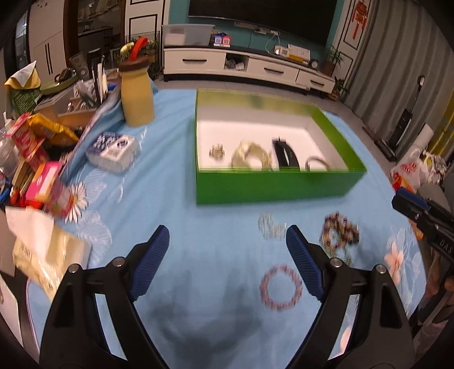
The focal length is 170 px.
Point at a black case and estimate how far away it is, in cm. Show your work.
Pixel: (286, 154)
Endpoints: (276, 157), (294, 152)
Size in pixels = √((294 - 276)² + (157 - 152)²) = 19 px
Physical size ≈ 3.2 cm
Distance from the camera = focal length × physical size / size in pixels = 170 × 3.2 / 19 = 28.6 cm
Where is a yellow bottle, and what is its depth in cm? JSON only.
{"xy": [138, 94], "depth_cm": 27.1}
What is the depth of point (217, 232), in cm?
20.7
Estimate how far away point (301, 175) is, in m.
0.200
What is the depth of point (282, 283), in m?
0.173
